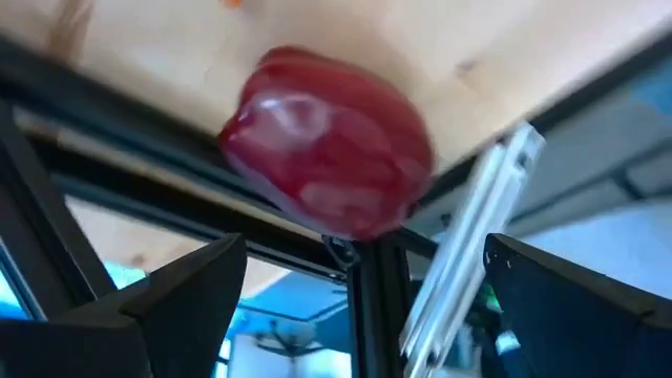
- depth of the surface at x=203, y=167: 17 centimetres
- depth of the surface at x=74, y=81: 14 centimetres
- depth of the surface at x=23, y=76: 13 centimetres
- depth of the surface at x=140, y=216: 18 centimetres
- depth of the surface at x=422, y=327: 18 centimetres
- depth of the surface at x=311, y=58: 13 centimetres
